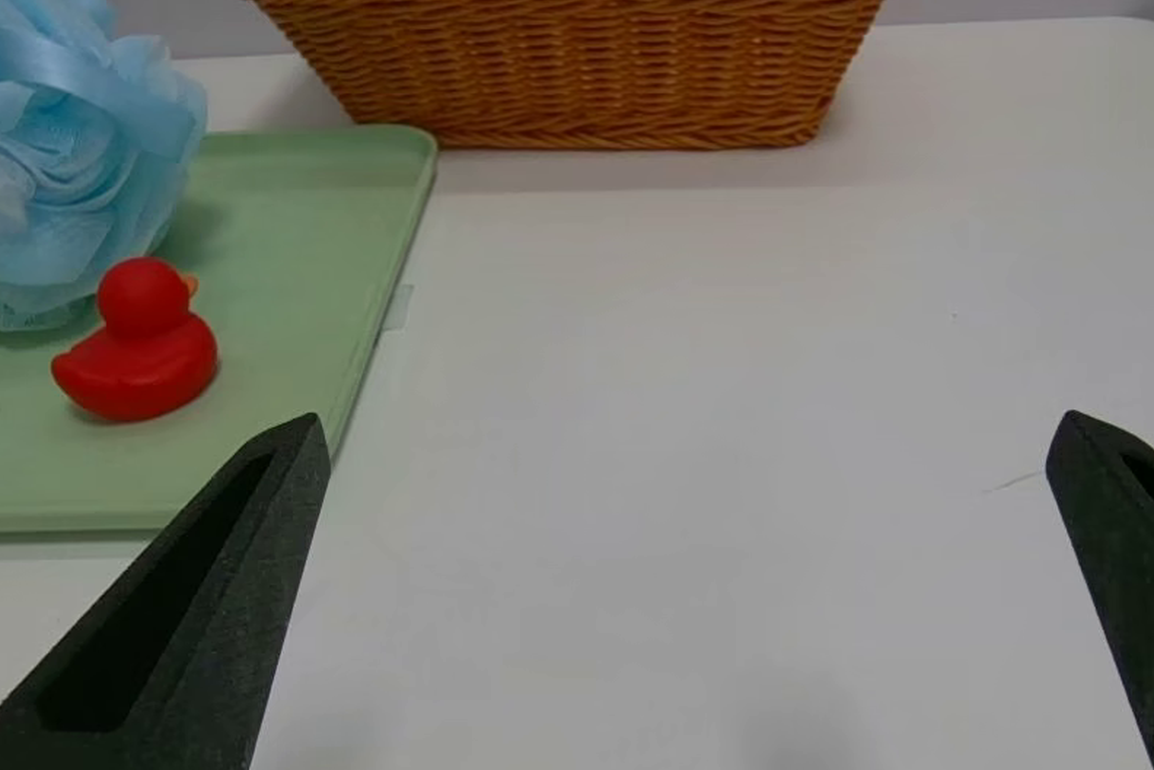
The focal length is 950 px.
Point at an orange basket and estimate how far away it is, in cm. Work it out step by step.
Position in the image: (520, 50)
Edge pixels: (299, 51), (856, 51)
Size in the image = 856 − 299 = 557 px
Physical size ≈ 24.3 cm
Depth = focal length × physical size ÷ size in the image = 950 × 24.3 ÷ 557 = 41.4 cm
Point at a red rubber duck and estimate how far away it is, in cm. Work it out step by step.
Position in the image: (133, 371)
Edge pixels: (104, 415), (189, 278)
Size in the image = √((189 − 104)² + (415 − 278)²) = 161 px
Physical size ≈ 5.1 cm
Depth = focal length × physical size ÷ size in the image = 950 × 5.1 ÷ 161 = 30.1 cm
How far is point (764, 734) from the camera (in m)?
0.21
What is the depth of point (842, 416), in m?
0.29
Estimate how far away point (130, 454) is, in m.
0.29
